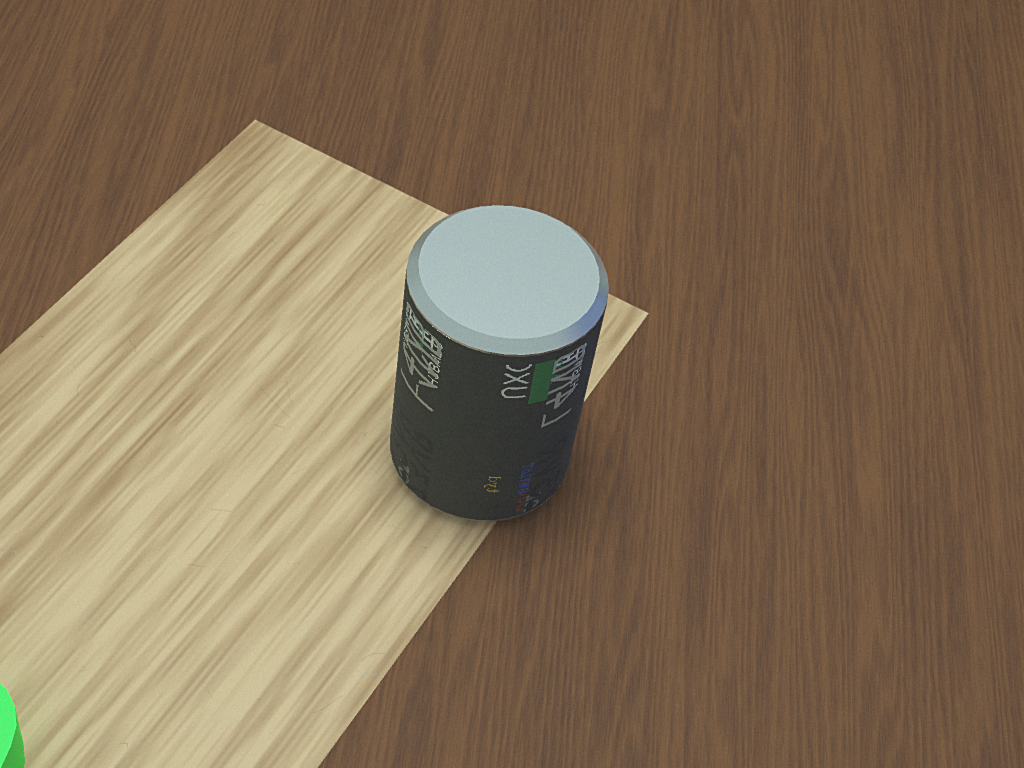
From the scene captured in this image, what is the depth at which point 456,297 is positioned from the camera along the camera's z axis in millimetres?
589

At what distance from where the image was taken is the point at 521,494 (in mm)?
650

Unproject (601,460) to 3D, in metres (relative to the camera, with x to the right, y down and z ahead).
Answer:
(0.037, 0.032, 0.690)

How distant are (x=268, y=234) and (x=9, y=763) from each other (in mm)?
282

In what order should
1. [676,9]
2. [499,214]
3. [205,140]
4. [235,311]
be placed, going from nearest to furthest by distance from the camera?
[499,214] → [235,311] → [205,140] → [676,9]

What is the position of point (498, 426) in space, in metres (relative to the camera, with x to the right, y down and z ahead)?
(-0.005, 0.016, 0.611)

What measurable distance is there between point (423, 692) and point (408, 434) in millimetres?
99

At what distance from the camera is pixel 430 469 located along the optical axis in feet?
2.109

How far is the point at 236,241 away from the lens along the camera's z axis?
74.5cm

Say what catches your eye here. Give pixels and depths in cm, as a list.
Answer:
- can [494, 360]: 58.3 cm

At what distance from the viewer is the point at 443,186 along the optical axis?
2.569ft

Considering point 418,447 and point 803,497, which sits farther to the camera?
point 803,497

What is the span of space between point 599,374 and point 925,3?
346mm

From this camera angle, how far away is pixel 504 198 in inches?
30.81

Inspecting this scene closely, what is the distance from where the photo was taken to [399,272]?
0.744m

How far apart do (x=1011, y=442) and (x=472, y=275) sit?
0.271 m

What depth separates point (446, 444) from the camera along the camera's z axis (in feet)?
2.054

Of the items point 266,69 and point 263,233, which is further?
point 266,69
